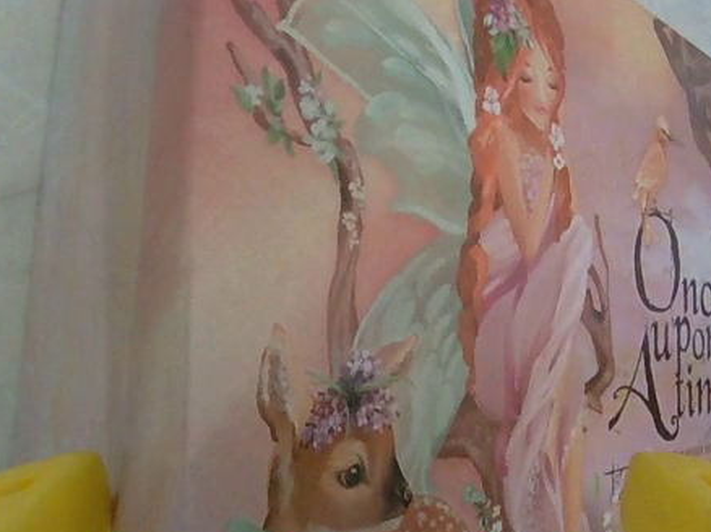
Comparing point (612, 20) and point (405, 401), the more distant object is point (612, 20).
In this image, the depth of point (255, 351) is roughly 8.3 centimeters.
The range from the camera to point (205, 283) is 7.9 centimeters.
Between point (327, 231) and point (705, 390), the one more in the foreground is point (327, 231).
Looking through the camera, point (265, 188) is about 8.5 centimeters away.
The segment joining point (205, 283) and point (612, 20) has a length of 12.8 centimeters.
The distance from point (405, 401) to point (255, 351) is 3.1 centimeters.
